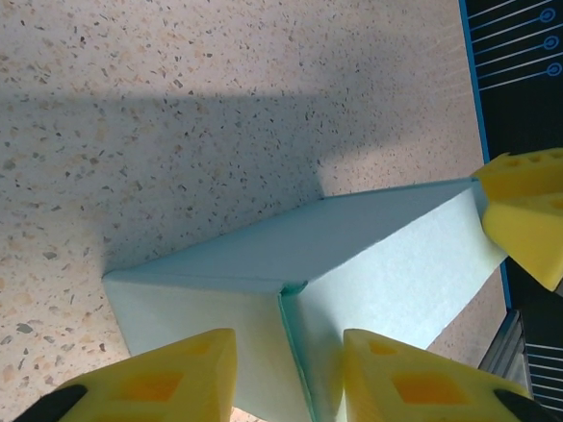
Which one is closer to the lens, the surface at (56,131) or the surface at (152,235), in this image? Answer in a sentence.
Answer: The closer one is the surface at (56,131).
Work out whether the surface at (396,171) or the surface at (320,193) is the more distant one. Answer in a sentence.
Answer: The farther one is the surface at (396,171).
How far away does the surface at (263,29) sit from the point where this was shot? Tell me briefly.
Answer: 23.1 cm from the camera.
